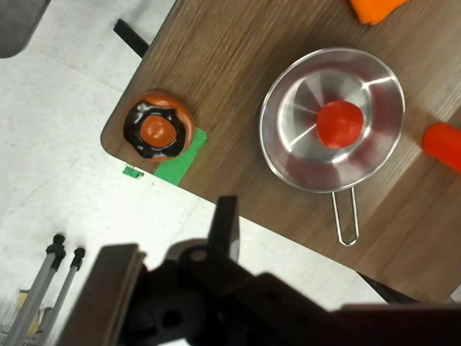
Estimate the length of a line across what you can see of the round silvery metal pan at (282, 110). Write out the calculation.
Physical size: about 13.8 cm
Opposite edges: (301, 190), (361, 50)
Size in pixels = sqrt((361 - 301)^2 + (190 - 50)^2) = 152 px
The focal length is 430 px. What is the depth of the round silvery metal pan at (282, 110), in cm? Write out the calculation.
Distance = focal length * physical size / size in pixels = 430 * 13.8 / 152 = 39.0 cm
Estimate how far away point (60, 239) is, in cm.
113.9
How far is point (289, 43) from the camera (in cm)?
37.5
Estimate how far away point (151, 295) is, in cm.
10.6
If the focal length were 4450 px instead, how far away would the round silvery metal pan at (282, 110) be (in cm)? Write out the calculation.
Distance = focal length * physical size / size in pixels = 4450 * 13.8 / 152 = 404.0 cm
